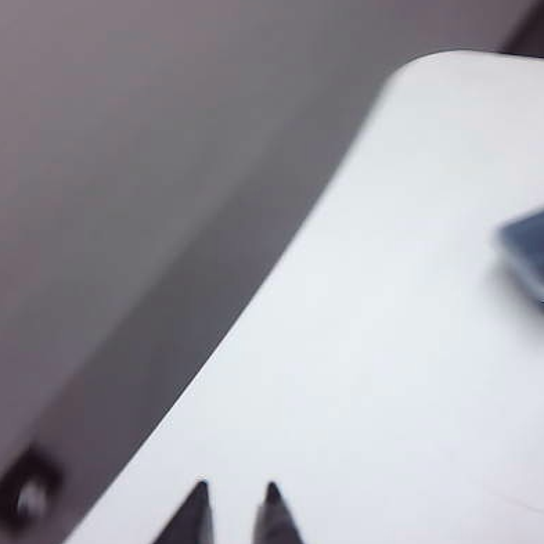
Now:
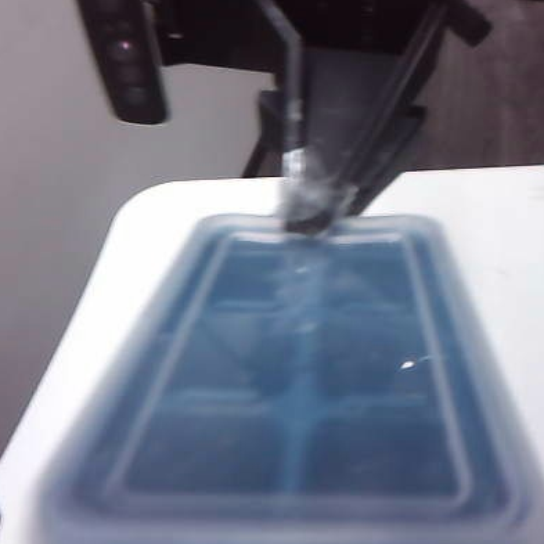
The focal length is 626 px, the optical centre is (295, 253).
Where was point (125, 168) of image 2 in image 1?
[382, 33]
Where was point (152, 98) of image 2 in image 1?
moved
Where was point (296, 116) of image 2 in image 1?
moved
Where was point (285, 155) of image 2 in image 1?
moved
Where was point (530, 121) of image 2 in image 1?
out of view
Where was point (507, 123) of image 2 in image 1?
out of view
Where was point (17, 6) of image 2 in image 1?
out of view
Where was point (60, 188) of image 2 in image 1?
[321, 44]
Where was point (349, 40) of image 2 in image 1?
out of view
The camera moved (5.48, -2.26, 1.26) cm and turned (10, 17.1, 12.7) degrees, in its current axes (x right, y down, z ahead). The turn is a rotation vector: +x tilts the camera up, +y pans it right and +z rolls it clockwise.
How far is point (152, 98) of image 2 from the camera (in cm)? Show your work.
Match in image 1: it moved, so can't triangulate
Depth by eye ≈ 23.3 cm
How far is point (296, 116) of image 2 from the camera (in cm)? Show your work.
Match in image 1: it moved, so can't triangulate
Depth by eye ≈ 18.9 cm
